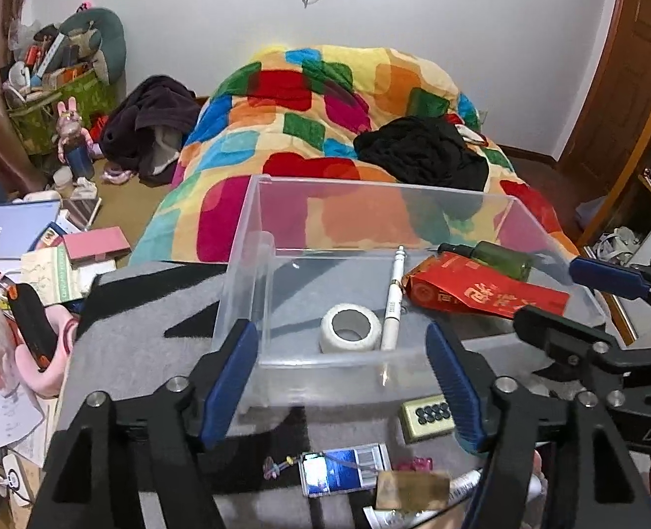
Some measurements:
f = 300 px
more distant: the point at (x=330, y=209) or the point at (x=329, y=148): point at (x=329, y=148)
est. distance the point at (x=209, y=49) to the point at (x=377, y=208) (inches): 62
the point at (x=199, y=27) observed depth (inches): 43
